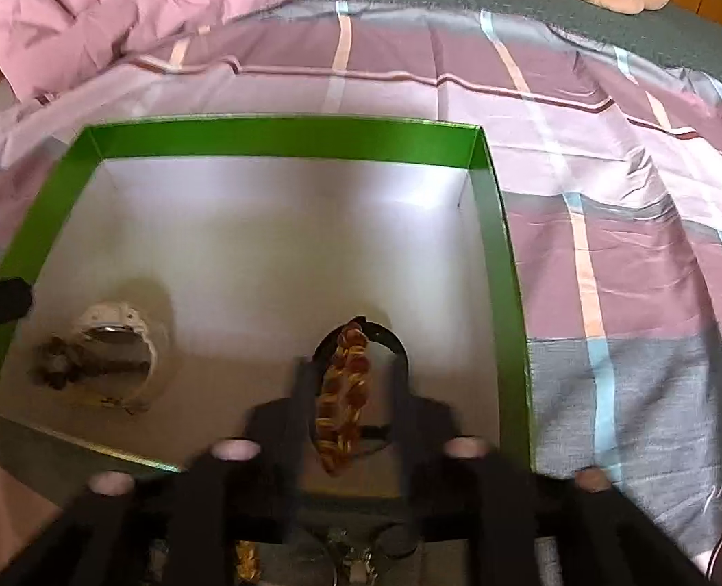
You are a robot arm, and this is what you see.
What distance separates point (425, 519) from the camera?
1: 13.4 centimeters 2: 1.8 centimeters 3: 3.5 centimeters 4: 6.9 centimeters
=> 4: 6.9 centimeters
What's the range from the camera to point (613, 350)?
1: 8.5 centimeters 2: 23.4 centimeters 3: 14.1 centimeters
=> 2: 23.4 centimeters
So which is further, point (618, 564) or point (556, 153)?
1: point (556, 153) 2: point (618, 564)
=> 1: point (556, 153)
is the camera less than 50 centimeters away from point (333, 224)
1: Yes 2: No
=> 1: Yes
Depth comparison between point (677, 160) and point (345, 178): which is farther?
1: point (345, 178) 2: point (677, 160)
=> 2: point (677, 160)
